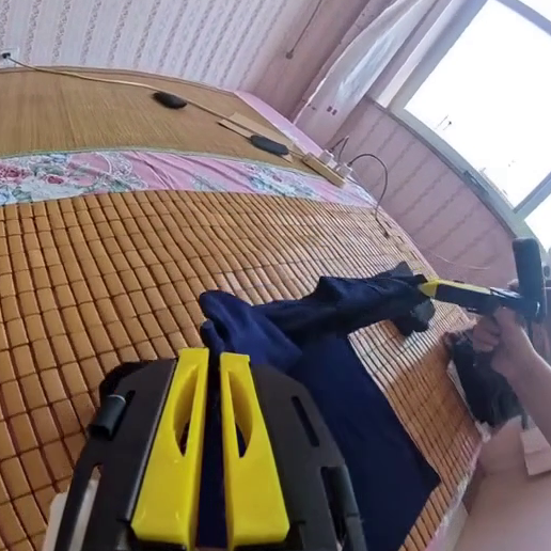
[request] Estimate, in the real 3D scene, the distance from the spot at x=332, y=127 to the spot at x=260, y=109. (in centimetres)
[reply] 73.5 centimetres
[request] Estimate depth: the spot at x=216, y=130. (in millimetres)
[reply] 1171 millimetres
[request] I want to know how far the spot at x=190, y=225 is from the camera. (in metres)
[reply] 0.654 metres
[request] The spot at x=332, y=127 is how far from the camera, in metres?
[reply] 2.276 metres
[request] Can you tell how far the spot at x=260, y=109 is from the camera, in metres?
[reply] 1.781 metres
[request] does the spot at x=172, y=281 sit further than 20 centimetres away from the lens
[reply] yes
